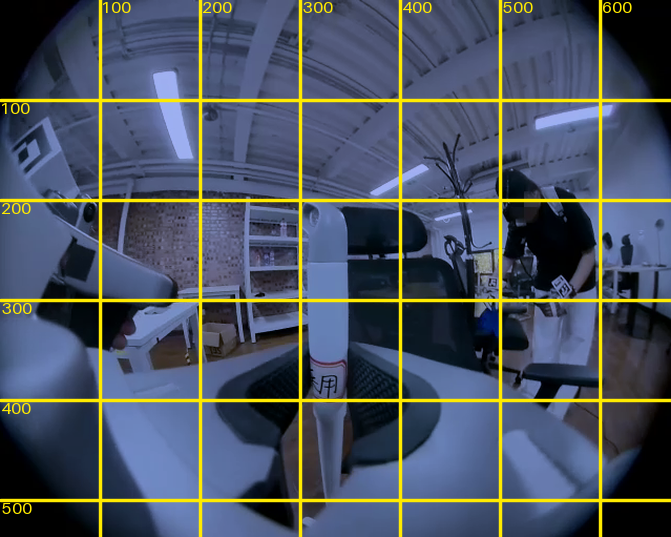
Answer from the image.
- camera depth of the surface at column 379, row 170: 2.9 meters
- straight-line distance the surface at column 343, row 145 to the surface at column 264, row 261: 2.2 meters
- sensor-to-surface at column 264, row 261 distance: 2.1 meters
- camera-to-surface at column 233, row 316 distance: 2.2 meters
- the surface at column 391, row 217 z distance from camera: 0.5 meters
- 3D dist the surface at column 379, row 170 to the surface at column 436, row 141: 1.2 meters
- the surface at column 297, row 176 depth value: 2.3 meters
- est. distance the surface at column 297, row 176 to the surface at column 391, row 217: 2.4 meters
